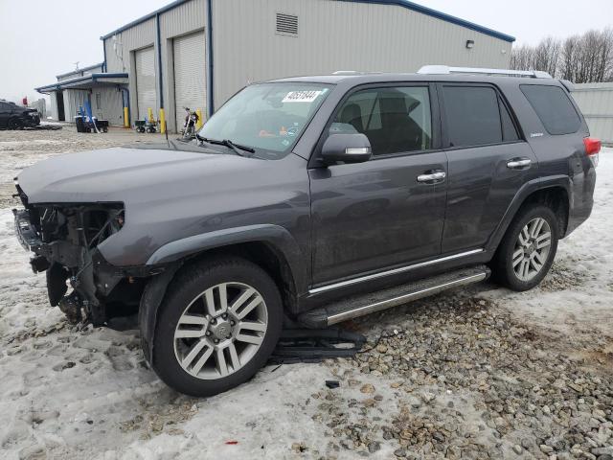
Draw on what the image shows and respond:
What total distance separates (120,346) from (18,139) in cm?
2087

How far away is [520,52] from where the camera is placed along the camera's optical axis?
59.1 meters

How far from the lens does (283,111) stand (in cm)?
350

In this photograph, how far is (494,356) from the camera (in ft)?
11.5

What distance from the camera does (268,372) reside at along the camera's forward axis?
3.23 metres

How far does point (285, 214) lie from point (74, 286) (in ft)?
4.26

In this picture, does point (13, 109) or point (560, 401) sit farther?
point (13, 109)

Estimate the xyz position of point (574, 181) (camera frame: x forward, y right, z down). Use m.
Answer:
(4.58, 2.44, -0.44)

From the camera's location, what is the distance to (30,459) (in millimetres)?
2434

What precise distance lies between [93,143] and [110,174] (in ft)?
59.5

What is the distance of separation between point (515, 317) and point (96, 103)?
131ft

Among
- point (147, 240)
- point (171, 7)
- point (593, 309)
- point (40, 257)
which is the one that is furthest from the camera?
point (171, 7)

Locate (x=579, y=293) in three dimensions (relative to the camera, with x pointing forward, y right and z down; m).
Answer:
(4.67, 2.54, 0.59)

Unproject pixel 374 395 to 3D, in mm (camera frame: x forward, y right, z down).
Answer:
(3002, 403, 986)

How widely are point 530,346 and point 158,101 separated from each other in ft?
87.6

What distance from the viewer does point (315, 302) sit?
3271 millimetres

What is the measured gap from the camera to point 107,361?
3.31m

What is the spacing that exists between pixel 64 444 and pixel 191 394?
2.20 ft

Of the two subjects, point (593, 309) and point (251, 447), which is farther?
point (593, 309)

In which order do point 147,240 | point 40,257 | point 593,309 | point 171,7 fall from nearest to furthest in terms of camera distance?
point 147,240, point 40,257, point 593,309, point 171,7

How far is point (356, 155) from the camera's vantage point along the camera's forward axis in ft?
9.73

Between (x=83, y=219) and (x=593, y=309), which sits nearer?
(x=83, y=219)

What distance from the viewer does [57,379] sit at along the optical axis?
3094 mm
